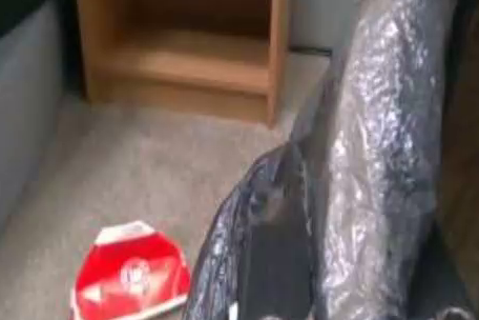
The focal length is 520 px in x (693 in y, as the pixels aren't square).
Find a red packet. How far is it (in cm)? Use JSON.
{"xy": [131, 280], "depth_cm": 68.3}
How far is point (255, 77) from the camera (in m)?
1.072
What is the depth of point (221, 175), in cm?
92.4
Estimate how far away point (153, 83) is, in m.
1.056
